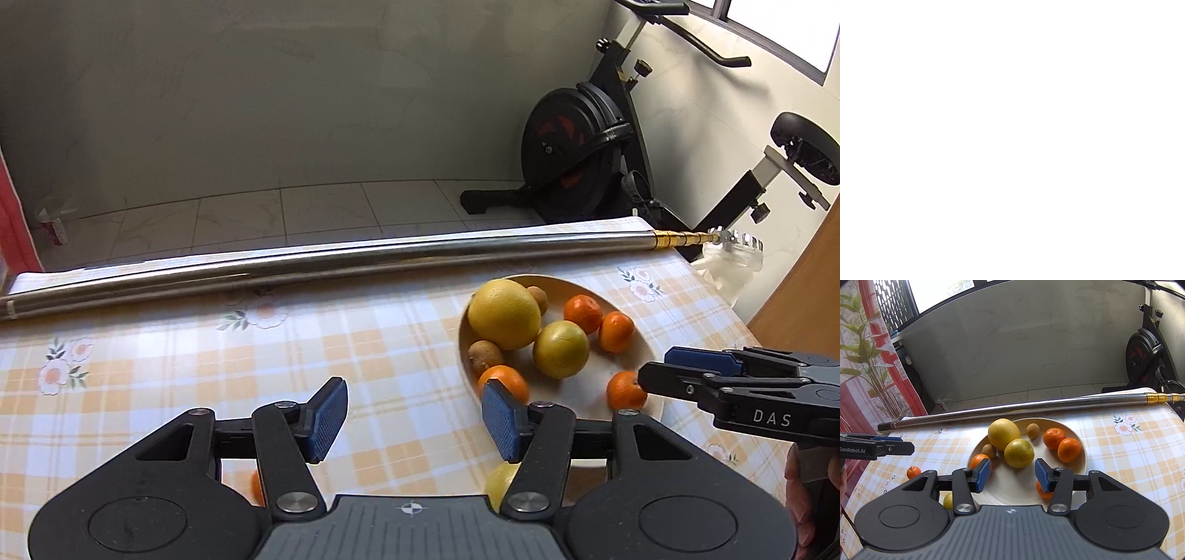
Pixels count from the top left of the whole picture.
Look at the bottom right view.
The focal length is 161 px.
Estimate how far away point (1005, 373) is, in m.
1.368
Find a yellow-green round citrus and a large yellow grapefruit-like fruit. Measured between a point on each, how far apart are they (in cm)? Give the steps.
Yellow-green round citrus: at (1019, 453), depth ≈ 23.4 cm
Large yellow grapefruit-like fruit: at (1004, 434), depth ≈ 27.0 cm
Gap in the image plane ≈ 3.5 cm
Depth gap = 27.0 − 23.4 = 3.6 cm
Distance = √(gap in the image plane² + depth gap²) = √(3.5² + 3.6²) = 5.0 cm
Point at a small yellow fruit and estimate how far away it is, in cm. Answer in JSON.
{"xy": [948, 501], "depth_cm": 19.7}
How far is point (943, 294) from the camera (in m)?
1.048
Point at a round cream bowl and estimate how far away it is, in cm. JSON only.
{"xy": [1082, 465], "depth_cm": 21.0}
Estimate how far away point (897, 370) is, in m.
0.771
